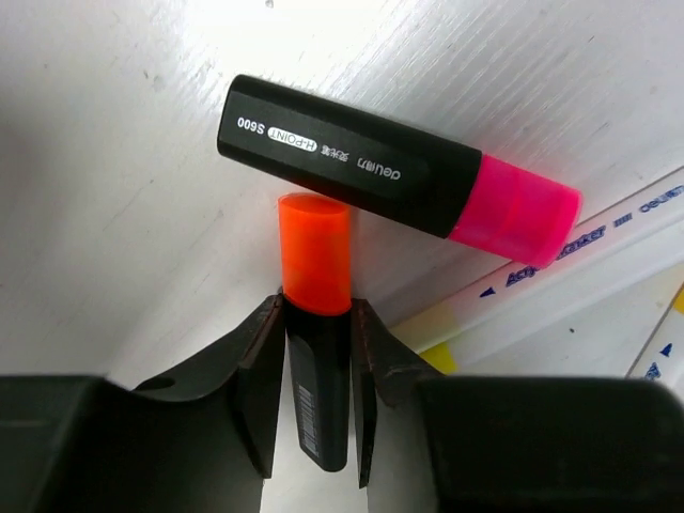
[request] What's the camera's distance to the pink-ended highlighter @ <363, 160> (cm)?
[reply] 11.8 centimeters or so.
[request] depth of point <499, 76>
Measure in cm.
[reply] It's 11.8 centimeters away.
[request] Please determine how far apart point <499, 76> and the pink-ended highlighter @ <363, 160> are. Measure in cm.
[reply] Around 4.6 centimeters, point to point.
